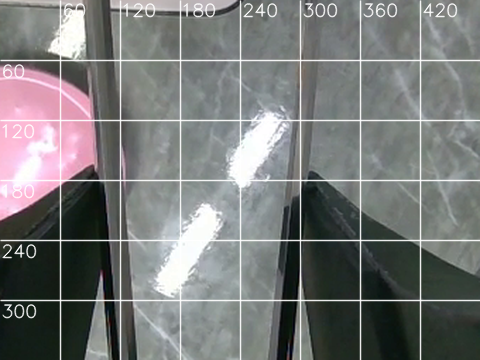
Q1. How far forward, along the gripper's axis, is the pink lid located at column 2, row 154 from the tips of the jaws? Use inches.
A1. Close to 3.3 inches.

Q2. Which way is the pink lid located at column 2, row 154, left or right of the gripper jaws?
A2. left

